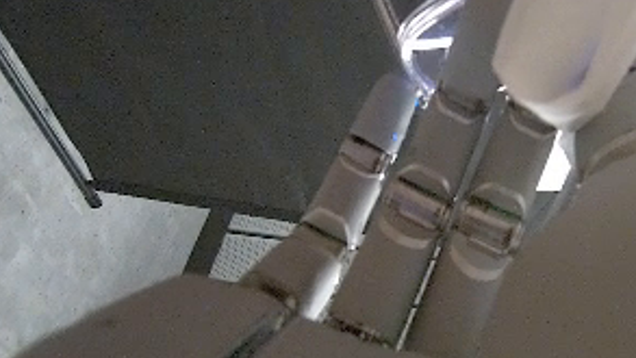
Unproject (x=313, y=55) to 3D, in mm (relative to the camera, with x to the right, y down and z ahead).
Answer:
(3, -150, 695)

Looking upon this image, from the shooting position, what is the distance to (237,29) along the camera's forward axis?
71.1 cm

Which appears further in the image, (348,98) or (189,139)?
(189,139)

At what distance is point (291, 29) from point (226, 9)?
81 mm

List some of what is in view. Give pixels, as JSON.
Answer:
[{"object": "glasses", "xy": [441, 24]}]

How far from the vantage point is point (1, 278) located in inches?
40.79

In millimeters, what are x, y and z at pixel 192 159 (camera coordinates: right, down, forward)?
(-191, -25, 916)

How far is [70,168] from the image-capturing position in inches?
40.49

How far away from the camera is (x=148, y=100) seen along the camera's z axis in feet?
2.797

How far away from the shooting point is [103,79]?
85.5 cm

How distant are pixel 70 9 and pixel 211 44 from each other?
0.588 feet

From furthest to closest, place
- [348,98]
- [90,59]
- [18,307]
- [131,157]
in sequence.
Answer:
[18,307], [131,157], [90,59], [348,98]

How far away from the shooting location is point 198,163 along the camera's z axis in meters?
0.919

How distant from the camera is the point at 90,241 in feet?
4.087

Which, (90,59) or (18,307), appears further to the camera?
(18,307)

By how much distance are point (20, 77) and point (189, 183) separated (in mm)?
256

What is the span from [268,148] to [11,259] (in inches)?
20.68

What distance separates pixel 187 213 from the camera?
5.251 ft
